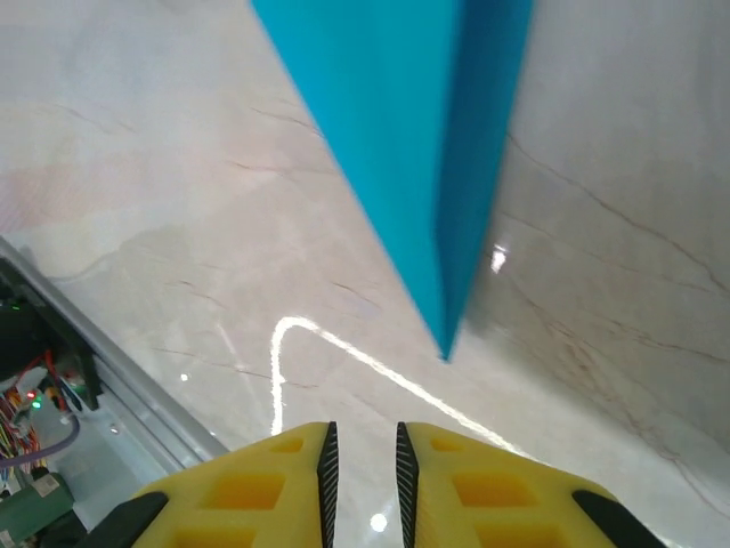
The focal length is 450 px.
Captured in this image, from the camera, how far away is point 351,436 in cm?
15.6

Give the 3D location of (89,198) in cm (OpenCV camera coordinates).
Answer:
(-14.5, -4.2, 23.8)

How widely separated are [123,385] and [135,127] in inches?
8.49

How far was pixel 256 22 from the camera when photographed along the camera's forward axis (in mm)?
118

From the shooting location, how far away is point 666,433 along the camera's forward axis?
8.7cm

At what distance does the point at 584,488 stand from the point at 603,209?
47 mm

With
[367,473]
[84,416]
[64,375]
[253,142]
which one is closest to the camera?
[253,142]

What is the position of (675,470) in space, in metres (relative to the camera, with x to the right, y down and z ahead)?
(0.063, 0.039, 0.088)

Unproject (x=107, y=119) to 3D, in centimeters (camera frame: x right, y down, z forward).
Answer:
(-10.9, -6.8, 19.2)

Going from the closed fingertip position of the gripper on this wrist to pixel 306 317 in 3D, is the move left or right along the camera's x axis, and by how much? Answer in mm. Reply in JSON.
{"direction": "left", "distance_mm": 19}

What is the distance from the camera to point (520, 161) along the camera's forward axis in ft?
0.28

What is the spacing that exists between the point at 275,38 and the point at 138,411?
29.2 cm

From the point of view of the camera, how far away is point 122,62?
0.17 metres

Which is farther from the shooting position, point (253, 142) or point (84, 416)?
point (84, 416)

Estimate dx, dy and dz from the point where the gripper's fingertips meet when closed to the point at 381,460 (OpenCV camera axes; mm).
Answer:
(6, 27, 57)

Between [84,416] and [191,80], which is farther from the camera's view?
[84,416]

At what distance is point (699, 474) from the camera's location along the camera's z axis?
85 mm

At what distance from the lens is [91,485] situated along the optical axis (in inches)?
23.04

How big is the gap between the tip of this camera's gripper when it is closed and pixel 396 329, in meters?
0.04

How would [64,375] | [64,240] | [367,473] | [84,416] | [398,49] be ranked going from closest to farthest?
[398,49] → [367,473] → [64,240] → [64,375] → [84,416]

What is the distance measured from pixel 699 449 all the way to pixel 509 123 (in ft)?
0.23

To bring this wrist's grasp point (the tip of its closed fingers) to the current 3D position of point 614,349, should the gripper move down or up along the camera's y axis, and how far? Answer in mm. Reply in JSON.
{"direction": "up", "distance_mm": 20}

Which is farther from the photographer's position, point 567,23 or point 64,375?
point 64,375

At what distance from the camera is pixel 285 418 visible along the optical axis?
0.18 m

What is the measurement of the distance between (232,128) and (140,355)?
187 mm

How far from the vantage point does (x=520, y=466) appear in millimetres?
69
